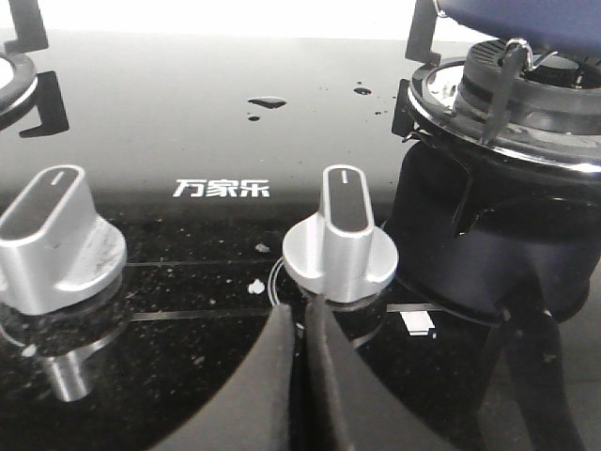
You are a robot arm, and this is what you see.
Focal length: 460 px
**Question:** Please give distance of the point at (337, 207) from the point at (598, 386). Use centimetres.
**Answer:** Roughly 10.1 cm

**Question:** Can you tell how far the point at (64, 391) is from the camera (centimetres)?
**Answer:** Roughly 14.0 cm

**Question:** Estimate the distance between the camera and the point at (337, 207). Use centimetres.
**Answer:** Roughly 15.3 cm

